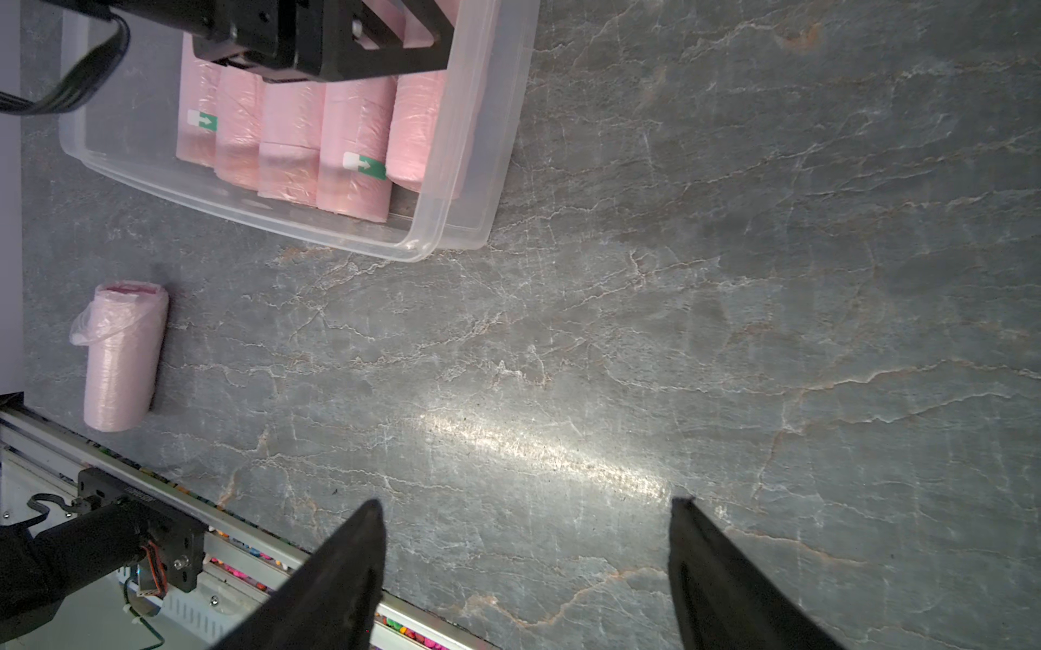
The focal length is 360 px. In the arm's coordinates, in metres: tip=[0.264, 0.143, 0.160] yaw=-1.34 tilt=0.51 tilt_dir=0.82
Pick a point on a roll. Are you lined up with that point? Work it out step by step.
Roll: at (121, 326)
Spot straight below the gripper: (592, 391)
Gap right in the image ≈ -0.416 m
Gap up in the image ≈ 0.030 m
Image right, in the arm's axes = (cos(yaw), sin(yaw)) = (cos(-1.34), sin(-1.34)) = (0.229, -0.973)
Image up, in the arm's axes = (-sin(yaw), cos(yaw)) = (0.973, 0.229)
Move = gap right × image right + gap up × image up = -0.416 × (0.229, -0.973) + 0.030 × (0.973, 0.229) = (-0.066, 0.412) m
New position = tip + move = (0.264, 0.143) + (-0.066, 0.412) = (0.198, 0.555) m
Length of the move = √((-0.066)² + 0.412²) = 0.417 m
Lined up (within 0.02 m)? 0.417 ≥ 0.02, so no
